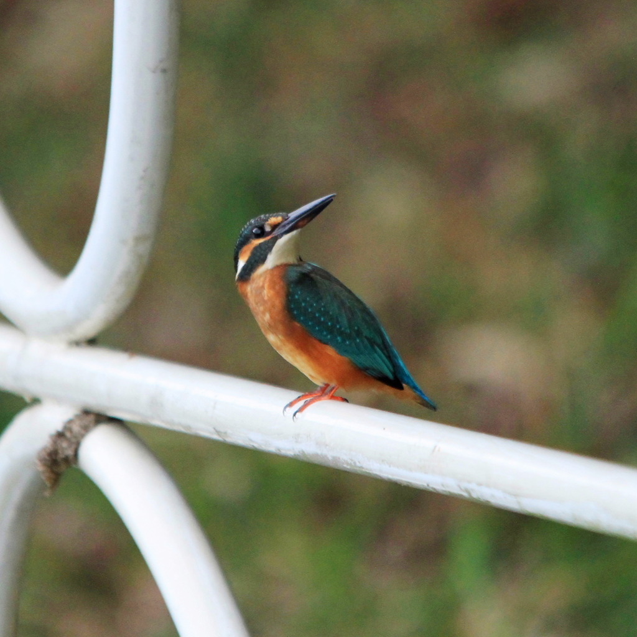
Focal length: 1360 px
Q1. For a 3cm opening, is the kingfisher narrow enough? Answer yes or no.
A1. No

